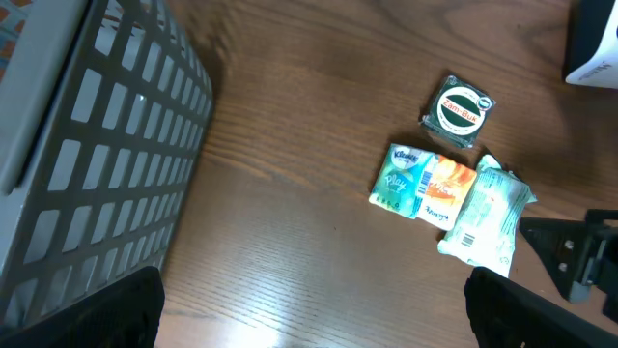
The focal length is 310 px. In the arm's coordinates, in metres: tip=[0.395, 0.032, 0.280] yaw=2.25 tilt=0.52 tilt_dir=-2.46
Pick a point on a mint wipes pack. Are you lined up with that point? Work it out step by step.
Mint wipes pack: at (408, 165)
Going straight down, the gripper lands at: (310, 218)
Gap right in the image ≈ 0.107 m
Gap up in the image ≈ 0.060 m
Image right, in the arm's axes = (cos(yaw), sin(yaw)) = (cos(2.25), sin(2.25)) = (-0.628, 0.778)
Image up, in the arm's axes = (-sin(yaw), cos(yaw)) = (-0.778, -0.628)
Move = gap right × image right + gap up × image up = 0.107 × (-0.628, 0.778) + 0.060 × (-0.778, -0.628) = (-0.114, 0.046) m
New position = tip + move = (0.395, 0.032) + (-0.114, 0.046) = (0.281, 0.078) m
Distance to move = √((-0.114)² + 0.046²) = 0.123 m
Lined up (within 0.02 m)? 0.123 ≥ 0.02, so no
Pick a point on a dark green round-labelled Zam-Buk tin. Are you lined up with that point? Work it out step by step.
Dark green round-labelled Zam-Buk tin: at (462, 105)
Going straight down, the gripper lands at: (310, 218)
Gap right in the image ≈ 0.173 m
Gap up in the image ≈ 0.132 m
Image right, in the arm's axes = (cos(yaw), sin(yaw)) = (cos(2.25), sin(2.25)) = (-0.628, 0.778)
Image up, in the arm's axes = (-sin(yaw), cos(yaw)) = (-0.778, -0.628)
Move = gap right × image right + gap up × image up = 0.173 × (-0.628, 0.778) + 0.132 × (-0.778, -0.628) = (-0.211, 0.052) m
New position = tip + move = (0.395, 0.032) + (-0.211, 0.052) = (0.184, 0.084) m
Distance to move = √((-0.211)² + 0.052²) = 0.217 m
Lined up (within 0.02 m)? 0.217 ≥ 0.02, so no
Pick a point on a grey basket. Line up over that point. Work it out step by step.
Grey basket: at (98, 177)
Going straight down, the gripper lands at: (310, 218)
Gap right in the image ≈ -0.127 m
Gap up in the image ≈ 0.037 m
Image right, in the arm's axes = (cos(yaw), sin(yaw)) = (cos(2.25), sin(2.25)) = (-0.628, 0.778)
Image up, in the arm's axes = (-sin(yaw), cos(yaw)) = (-0.778, -0.628)
Move = gap right × image right + gap up × image up = -0.127 × (-0.628, 0.778) + 0.037 × (-0.778, -0.628) = (0.051, -0.122) m
New position = tip + move = (0.395, 0.032) + (0.051, -0.122) = (0.446, -0.090) m
Distance to move = √(0.051² + (-0.122)²) = 0.132 m
Lined up before moving (within 0.02 m)? 0.132 ≥ 0.02, so no
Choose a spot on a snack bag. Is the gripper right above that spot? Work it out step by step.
Snack bag: at (454, 177)
Going straight down, the gripper lands at: (310, 218)
Gap right in the image ≈ 0.160 m
Gap up in the image ≈ 0.049 m
Image right, in the arm's axes = (cos(yaw), sin(yaw)) = (cos(2.25), sin(2.25)) = (-0.628, 0.778)
Image up, in the arm's axes = (-sin(yaw), cos(yaw)) = (-0.778, -0.628)
Move = gap right × image right + gap up × image up = 0.160 × (-0.628, 0.778) + 0.049 × (-0.778, -0.628) = (-0.139, 0.094) m
New position = tip + move = (0.395, 0.032) + (-0.139, 0.094) = (0.256, 0.126) m
Distance to move = √((-0.139)² + 0.094²) = 0.168 m
Lined up (within 0.02 m)? 0.168 ≥ 0.02, so no
